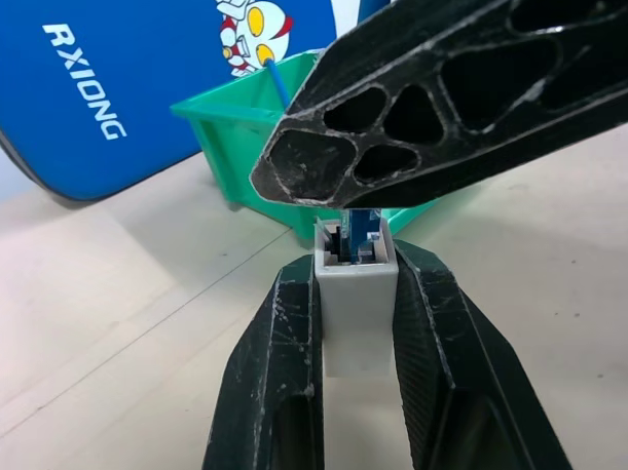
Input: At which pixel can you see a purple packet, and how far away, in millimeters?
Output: There isn't a purple packet in this view.
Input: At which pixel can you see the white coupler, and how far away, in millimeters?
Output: <356, 300>, 84 mm
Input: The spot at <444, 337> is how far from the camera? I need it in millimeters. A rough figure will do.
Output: Estimated at 63 mm.
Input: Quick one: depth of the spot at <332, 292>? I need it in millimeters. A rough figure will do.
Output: It's 83 mm away.
